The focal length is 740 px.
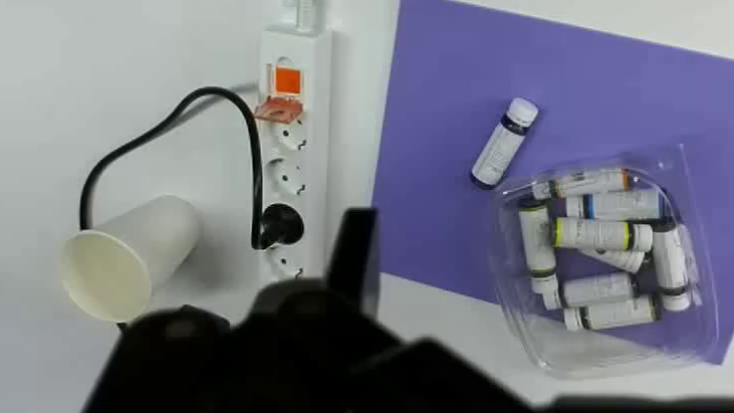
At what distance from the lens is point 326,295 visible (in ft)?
0.394

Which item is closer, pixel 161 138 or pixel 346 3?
pixel 346 3

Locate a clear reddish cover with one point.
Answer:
[279,110]

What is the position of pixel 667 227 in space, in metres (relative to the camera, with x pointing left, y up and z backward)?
(-0.241, -0.017, -0.572)

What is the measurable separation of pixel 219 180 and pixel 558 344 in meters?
0.351

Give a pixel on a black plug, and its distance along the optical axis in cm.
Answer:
(282,226), 66.0 cm

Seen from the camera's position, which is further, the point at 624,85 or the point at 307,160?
the point at 307,160

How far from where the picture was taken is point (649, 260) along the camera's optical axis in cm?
60.2

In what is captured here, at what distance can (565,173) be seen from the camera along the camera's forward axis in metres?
0.591

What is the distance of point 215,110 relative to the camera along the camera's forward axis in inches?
26.85

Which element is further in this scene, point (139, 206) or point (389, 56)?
point (139, 206)

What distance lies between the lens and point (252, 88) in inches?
25.99

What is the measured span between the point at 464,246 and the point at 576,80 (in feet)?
0.606

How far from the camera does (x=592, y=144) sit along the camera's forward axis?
23.02 inches

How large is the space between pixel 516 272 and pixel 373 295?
52.9 cm

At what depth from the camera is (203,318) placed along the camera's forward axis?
115 millimetres

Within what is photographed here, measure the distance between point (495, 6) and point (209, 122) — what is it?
28.6 cm

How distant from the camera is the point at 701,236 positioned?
58.8 cm

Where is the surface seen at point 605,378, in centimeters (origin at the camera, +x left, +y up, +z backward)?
(-22.1, -15.9, -67.4)
